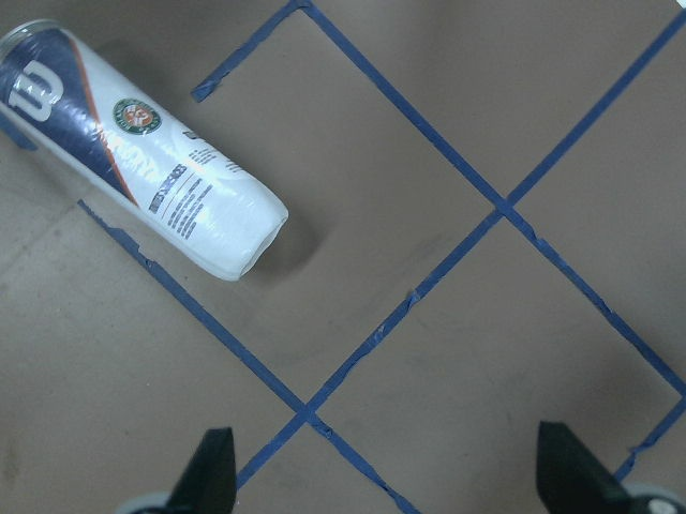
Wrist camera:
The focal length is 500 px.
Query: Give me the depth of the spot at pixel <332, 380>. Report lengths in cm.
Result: about 41.3 centimeters
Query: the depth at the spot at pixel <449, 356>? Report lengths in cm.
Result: about 42.0 centimeters
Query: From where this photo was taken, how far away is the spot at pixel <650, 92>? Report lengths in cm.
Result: about 43.1 centimeters
